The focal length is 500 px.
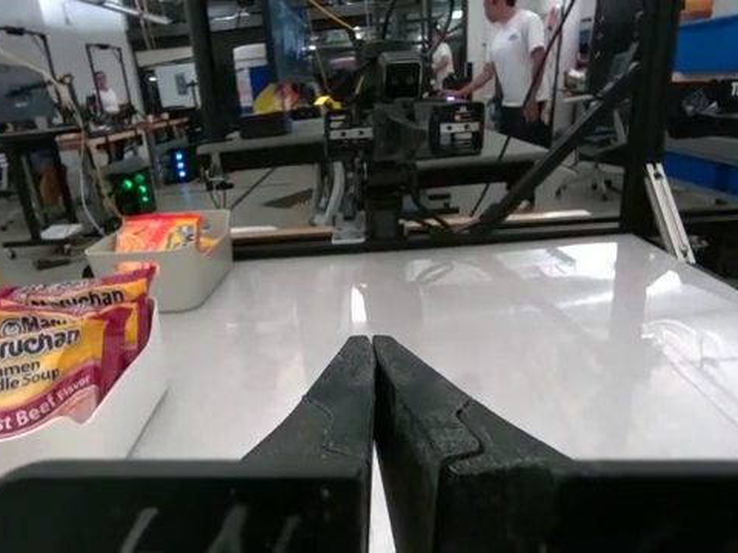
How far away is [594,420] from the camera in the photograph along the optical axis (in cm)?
36.2

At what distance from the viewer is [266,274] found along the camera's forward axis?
0.692 metres

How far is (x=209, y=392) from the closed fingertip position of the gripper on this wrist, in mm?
352

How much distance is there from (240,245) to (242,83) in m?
0.616

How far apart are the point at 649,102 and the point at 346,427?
76.4 centimetres

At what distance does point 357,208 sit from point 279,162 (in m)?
0.331

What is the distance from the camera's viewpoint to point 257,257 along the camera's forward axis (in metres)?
0.762

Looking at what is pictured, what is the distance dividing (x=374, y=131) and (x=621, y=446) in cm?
38.6

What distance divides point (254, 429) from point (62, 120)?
451.6cm

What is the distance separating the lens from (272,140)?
3.655 ft

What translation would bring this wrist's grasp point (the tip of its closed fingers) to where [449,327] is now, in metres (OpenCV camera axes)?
(0.079, 0.032, 0.400)

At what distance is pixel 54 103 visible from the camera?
12.695ft

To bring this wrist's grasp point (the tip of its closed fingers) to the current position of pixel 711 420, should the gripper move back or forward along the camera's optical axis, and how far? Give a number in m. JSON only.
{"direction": "forward", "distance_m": 0.246}

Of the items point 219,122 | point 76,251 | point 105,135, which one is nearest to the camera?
point 219,122

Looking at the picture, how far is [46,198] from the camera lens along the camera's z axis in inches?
156.30

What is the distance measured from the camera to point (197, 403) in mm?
408

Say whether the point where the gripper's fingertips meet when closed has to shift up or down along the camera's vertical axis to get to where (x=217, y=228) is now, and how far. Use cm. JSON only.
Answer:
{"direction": "up", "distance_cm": 9.2}

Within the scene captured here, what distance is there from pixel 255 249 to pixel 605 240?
511mm

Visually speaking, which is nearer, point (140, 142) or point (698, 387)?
point (698, 387)

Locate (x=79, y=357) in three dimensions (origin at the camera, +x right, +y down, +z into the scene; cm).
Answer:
(-20.3, 5.6, 33.0)

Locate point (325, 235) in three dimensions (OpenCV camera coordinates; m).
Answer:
(-0.073, -0.066, 0.806)

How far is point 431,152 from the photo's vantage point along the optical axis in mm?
588

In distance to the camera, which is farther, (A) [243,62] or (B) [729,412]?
(A) [243,62]

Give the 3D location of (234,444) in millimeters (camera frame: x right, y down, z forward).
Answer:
(-99, 123, 356)

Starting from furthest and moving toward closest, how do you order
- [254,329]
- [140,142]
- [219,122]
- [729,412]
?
[140,142] > [219,122] > [254,329] > [729,412]

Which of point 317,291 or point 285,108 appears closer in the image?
point 317,291

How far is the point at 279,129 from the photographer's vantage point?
114.8 cm
